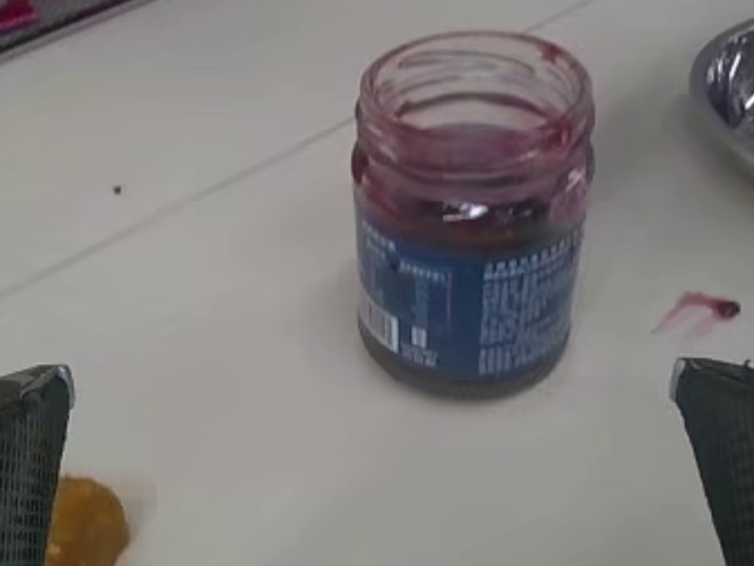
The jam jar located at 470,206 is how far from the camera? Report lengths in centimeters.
19.2

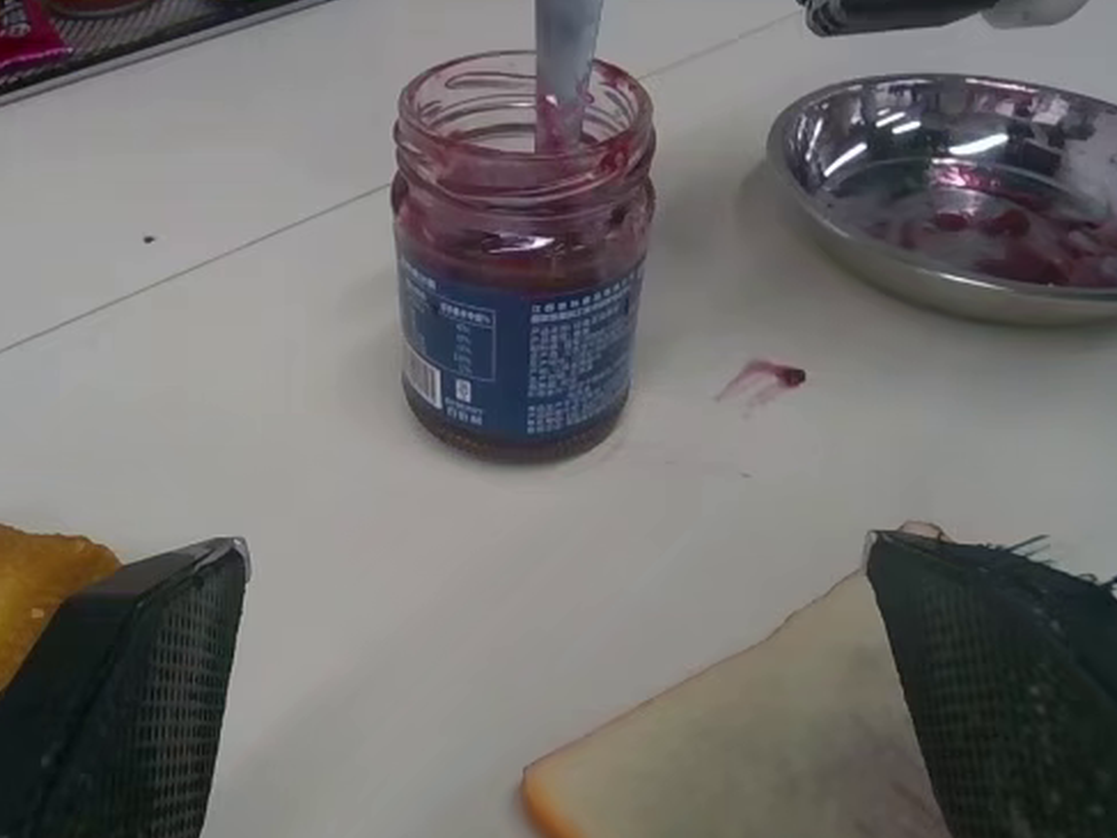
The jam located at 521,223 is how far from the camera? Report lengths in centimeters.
17.5

